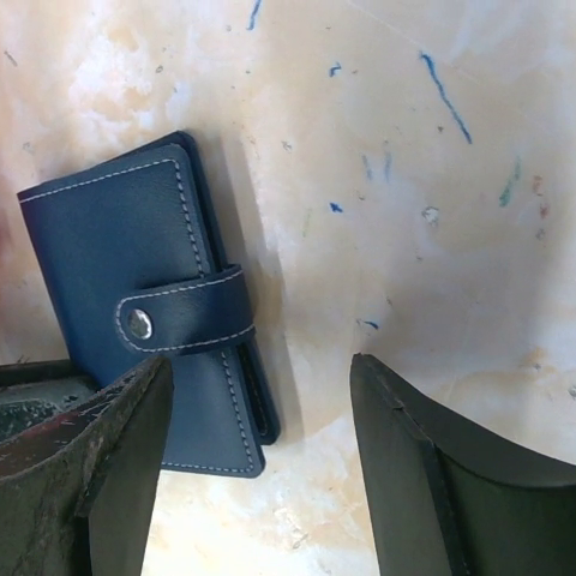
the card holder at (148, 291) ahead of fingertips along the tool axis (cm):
2.1
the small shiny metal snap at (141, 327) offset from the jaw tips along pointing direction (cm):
1.4
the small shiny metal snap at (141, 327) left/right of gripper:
left
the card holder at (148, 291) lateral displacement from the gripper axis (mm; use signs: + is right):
-35
